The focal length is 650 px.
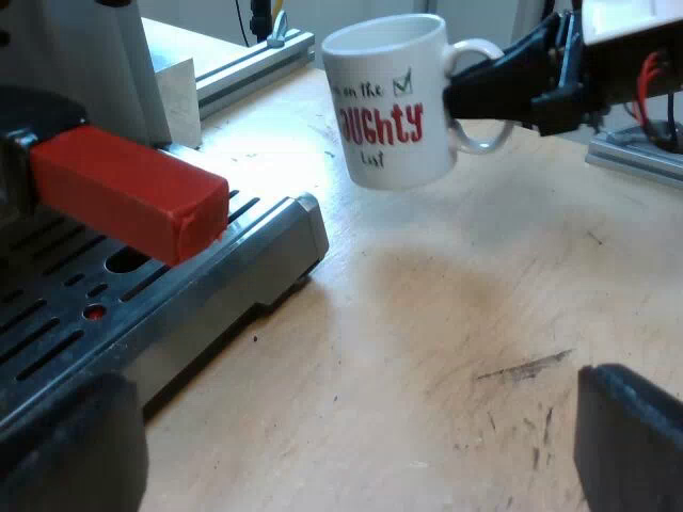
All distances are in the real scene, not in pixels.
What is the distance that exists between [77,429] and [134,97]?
1.176 ft

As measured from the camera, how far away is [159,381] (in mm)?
317

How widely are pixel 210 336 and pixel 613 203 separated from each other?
35.1 centimetres

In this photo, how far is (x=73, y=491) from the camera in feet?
0.307

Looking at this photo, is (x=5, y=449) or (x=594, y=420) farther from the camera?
(x=594, y=420)

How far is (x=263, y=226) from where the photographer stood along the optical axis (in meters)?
0.376

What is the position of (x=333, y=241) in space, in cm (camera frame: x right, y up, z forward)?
(-1.2, 2.2, 46.3)

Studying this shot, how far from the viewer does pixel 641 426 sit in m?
0.096

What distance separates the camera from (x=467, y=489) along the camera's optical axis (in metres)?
0.312

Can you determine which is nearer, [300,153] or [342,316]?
[342,316]

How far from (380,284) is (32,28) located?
0.802 feet

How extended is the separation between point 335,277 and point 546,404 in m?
0.156

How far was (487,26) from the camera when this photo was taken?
4.090 ft

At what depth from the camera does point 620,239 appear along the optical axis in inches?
19.16

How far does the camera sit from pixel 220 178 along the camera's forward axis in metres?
0.151

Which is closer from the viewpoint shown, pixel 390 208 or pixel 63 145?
pixel 63 145

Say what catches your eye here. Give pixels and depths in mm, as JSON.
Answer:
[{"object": "tabletop", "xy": [448, 352], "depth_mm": 383}, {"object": "drip tray", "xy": [283, 235], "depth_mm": 383}, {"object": "mug", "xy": [390, 101], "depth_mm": 387}]

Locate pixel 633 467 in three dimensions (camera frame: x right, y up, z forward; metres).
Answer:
(0.043, -0.030, 0.099)
